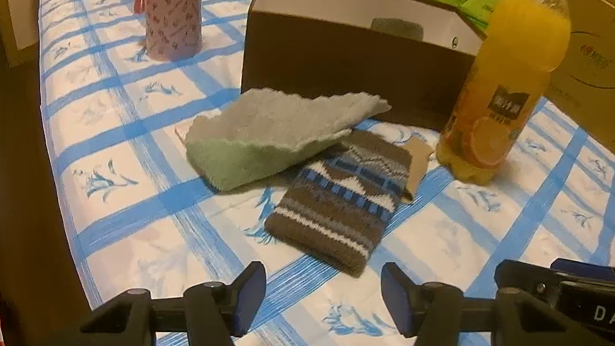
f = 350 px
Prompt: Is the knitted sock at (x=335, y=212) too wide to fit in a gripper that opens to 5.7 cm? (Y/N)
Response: Y

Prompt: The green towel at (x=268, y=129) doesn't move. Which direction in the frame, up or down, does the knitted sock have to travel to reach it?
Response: up

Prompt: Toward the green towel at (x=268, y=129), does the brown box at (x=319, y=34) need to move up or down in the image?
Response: down

